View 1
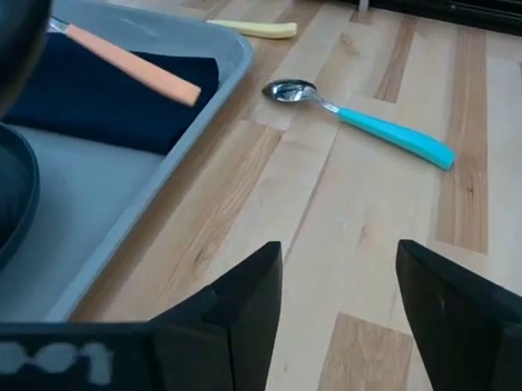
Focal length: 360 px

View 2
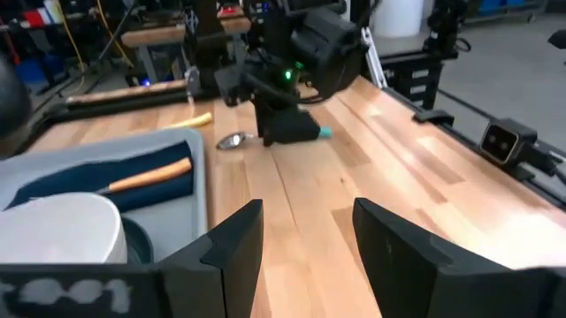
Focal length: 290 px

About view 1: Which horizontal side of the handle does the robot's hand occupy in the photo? Left
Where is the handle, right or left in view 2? Left
